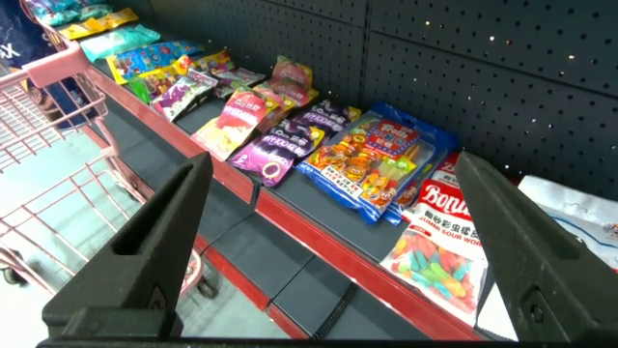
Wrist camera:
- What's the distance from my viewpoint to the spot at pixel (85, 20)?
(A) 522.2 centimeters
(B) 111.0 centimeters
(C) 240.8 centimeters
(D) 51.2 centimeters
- B
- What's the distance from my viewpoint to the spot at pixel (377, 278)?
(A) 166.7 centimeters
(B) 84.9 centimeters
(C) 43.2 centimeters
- C
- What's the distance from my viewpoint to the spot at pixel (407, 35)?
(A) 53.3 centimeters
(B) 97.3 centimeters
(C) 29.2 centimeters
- A
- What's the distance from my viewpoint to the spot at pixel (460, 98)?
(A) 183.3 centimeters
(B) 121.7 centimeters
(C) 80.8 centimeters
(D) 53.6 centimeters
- D
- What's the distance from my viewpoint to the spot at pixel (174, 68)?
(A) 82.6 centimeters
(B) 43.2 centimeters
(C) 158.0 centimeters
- A
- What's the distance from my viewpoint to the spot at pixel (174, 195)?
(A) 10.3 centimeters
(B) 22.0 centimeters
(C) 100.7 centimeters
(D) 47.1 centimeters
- A
